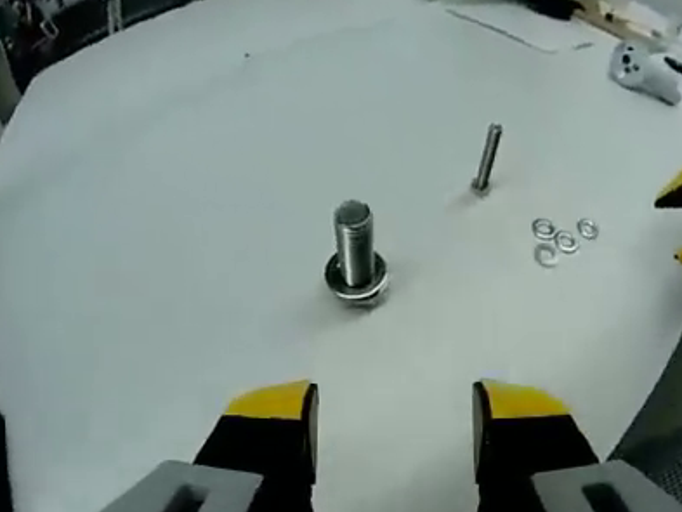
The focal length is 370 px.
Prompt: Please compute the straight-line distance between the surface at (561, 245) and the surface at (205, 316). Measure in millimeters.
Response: That's roughly 254 mm.

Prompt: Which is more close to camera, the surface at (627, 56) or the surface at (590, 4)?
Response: It looks like the surface at (627, 56) is nearer.

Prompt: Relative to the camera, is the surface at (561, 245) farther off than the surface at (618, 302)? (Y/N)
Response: Y.

